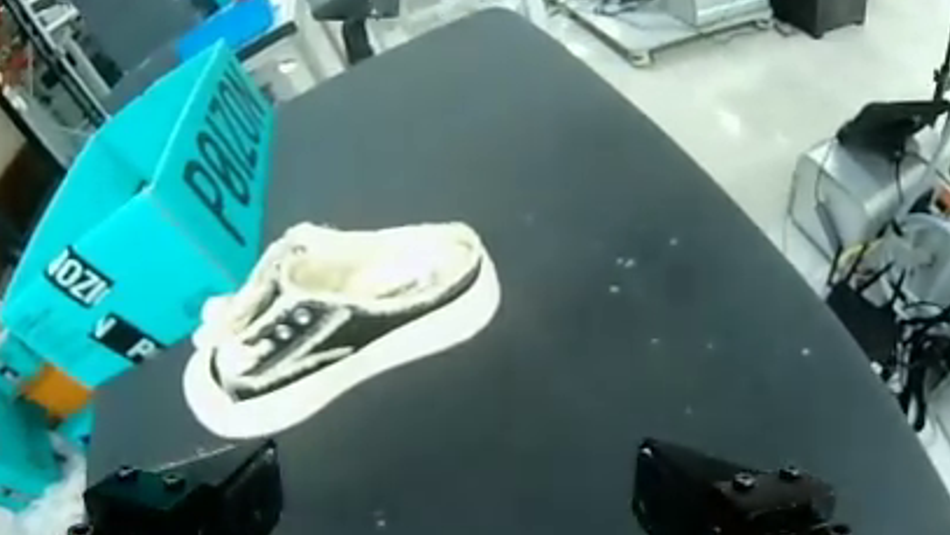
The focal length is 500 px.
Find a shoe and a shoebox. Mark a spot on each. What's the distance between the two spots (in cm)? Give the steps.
Shoe: at (334, 309), depth ~ 28.7 cm
Shoebox: at (152, 223), depth ~ 35.5 cm
Gap across the image ~ 19.3 cm
Depth gap = 35.5 - 28.7 = 6.8 cm
Total distance = sqrt(gap across the image**2 + depth gap**2) = sqrt(19.3**2 + 6.8**2) = 20.5 cm
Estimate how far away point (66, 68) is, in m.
2.620
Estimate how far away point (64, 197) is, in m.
0.522
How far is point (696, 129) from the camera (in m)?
1.396
